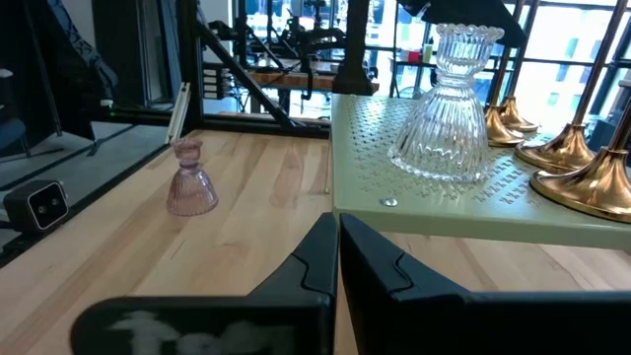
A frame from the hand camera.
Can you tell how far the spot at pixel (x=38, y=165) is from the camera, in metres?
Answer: The spot at pixel (x=38, y=165) sits about 2.504 meters away.
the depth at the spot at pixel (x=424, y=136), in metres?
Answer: Roughly 0.216 meters.
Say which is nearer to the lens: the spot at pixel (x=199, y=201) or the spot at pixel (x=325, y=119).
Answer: Closer: the spot at pixel (x=199, y=201)
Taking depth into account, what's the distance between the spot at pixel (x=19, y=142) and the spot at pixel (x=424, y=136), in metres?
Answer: ~3.449 meters
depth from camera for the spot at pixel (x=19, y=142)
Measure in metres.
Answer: Approximately 2.596 meters.
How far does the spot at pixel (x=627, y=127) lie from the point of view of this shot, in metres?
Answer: Maybe 0.173 meters.
